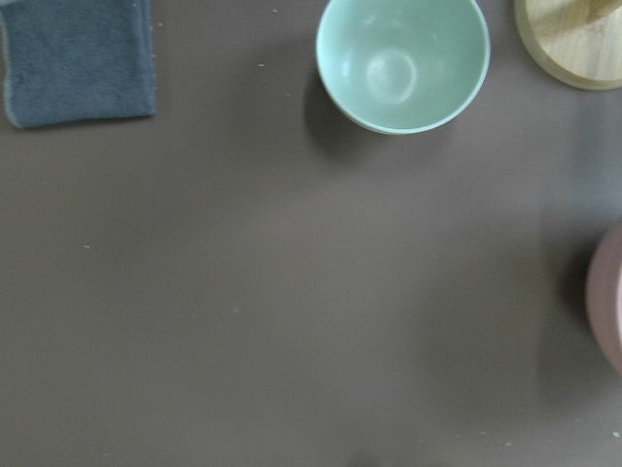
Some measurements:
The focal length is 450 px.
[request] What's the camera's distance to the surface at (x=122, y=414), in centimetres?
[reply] around 38.9 centimetres
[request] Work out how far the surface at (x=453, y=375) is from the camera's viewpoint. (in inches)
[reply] around 15.6 inches
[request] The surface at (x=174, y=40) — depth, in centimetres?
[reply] around 40.2 centimetres
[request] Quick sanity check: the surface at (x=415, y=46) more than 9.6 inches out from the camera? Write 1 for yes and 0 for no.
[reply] 1
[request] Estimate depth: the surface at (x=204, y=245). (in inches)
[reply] around 15.6 inches
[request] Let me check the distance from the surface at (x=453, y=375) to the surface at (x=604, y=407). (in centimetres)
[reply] around 13.8 centimetres
